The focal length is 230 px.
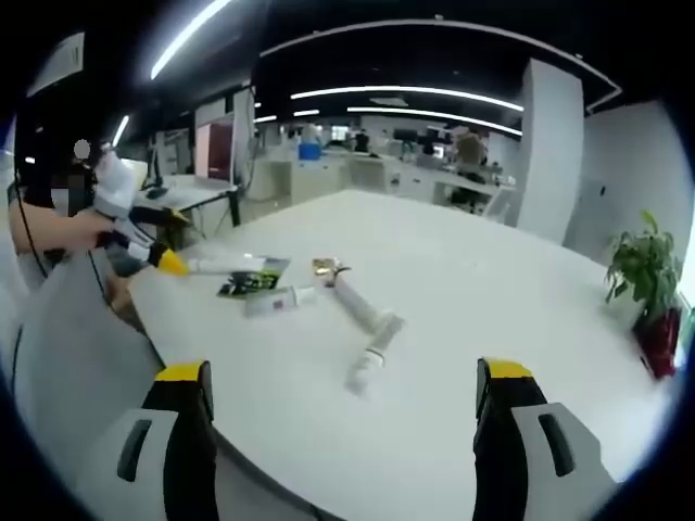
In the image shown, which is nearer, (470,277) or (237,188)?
(470,277)

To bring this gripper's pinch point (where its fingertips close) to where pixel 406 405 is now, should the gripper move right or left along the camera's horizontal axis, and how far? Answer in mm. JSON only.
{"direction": "right", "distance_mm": 65}

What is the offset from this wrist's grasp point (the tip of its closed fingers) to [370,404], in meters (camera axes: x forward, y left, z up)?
(0.106, -0.021, -0.112)

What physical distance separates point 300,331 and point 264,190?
3.65 metres

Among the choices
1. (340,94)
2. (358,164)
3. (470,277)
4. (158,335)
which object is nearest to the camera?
(158,335)

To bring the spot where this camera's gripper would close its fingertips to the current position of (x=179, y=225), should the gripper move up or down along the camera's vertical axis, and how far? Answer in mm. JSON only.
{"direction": "up", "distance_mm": 120}

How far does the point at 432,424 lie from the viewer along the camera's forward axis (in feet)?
0.67

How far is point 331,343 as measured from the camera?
0.32m

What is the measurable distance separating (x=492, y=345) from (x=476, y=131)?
5.11 meters

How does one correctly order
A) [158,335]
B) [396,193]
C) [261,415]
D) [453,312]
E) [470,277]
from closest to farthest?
1. [261,415]
2. [158,335]
3. [453,312]
4. [470,277]
5. [396,193]

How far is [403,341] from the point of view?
12.85 inches

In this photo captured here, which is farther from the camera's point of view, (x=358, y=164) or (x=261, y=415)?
(x=358, y=164)

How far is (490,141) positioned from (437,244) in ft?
15.88

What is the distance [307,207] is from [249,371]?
0.76 meters

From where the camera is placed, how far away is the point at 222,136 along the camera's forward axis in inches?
23.42

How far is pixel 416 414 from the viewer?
21.9 centimetres

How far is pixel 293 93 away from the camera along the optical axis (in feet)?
12.97

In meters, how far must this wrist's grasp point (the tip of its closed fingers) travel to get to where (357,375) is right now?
0.17

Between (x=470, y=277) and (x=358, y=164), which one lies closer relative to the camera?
(x=470, y=277)

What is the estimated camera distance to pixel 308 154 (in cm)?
302.2

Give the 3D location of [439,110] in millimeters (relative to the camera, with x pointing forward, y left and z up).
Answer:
(3729, -1999, 3182)

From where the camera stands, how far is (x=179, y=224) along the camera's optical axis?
12.65 inches

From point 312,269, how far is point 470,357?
35.7 centimetres

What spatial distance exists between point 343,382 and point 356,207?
77.7 centimetres

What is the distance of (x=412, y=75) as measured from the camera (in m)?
3.10

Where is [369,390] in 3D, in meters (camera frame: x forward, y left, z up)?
(0.253, -0.033, -0.158)

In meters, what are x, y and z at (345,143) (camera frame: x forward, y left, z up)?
(4.725, -0.056, 2.687)
